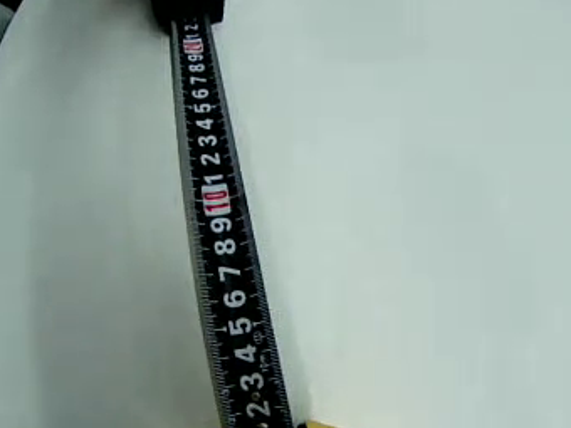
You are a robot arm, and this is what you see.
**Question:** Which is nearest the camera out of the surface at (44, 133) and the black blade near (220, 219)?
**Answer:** the black blade near (220, 219)

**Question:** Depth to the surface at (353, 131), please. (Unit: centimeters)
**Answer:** approximately 16.3 centimeters

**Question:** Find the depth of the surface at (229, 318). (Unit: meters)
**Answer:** approximately 0.118 meters

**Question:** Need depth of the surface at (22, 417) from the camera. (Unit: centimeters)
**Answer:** approximately 11.1 centimeters

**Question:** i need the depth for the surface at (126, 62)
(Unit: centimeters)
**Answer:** approximately 18.7 centimeters

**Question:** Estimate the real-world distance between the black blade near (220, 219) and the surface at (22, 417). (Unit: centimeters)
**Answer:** approximately 13.4 centimeters

